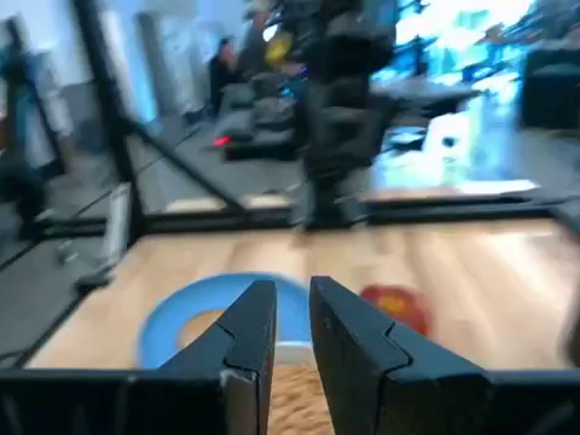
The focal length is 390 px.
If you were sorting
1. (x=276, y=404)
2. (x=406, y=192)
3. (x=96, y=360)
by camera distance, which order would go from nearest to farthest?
1. (x=276, y=404)
2. (x=96, y=360)
3. (x=406, y=192)

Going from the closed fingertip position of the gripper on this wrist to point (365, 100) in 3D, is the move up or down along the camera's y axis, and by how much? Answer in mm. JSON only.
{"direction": "up", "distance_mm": 134}

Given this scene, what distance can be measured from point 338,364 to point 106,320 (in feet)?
1.63

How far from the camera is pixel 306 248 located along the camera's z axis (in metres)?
0.64

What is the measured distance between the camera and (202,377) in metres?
0.04

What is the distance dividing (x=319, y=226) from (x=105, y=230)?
41.4cm

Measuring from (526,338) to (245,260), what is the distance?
37.6 cm

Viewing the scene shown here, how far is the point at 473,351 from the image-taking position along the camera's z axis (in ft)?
1.35

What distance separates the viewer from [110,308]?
0.52 meters

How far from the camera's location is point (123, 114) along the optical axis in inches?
25.53

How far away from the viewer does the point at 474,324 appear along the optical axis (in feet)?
1.47

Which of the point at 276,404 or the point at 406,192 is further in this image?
the point at 406,192

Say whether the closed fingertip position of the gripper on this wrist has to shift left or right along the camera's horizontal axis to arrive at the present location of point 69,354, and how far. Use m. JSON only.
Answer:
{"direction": "left", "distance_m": 0.262}

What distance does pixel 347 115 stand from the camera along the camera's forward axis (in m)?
0.39

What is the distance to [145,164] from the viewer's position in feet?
2.29

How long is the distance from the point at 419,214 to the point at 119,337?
1.693 ft

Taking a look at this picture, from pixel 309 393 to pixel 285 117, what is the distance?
26.5 centimetres

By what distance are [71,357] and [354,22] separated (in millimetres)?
475

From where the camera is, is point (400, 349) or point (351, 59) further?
point (351, 59)

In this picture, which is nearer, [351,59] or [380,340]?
[380,340]

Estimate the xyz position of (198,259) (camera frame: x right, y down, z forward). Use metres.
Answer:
(-0.150, 0.068, 0.633)

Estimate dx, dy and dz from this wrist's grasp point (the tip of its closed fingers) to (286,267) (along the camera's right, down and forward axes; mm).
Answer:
(-8, 56, 480)

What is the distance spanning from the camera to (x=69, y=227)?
0.77 meters

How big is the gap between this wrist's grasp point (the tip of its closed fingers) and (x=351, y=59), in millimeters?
330

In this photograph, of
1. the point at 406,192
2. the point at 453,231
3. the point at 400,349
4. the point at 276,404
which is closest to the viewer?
the point at 400,349

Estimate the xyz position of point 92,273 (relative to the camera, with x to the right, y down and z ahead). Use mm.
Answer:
(-318, 90, 606)

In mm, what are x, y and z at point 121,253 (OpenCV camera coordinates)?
(-294, 62, 662)
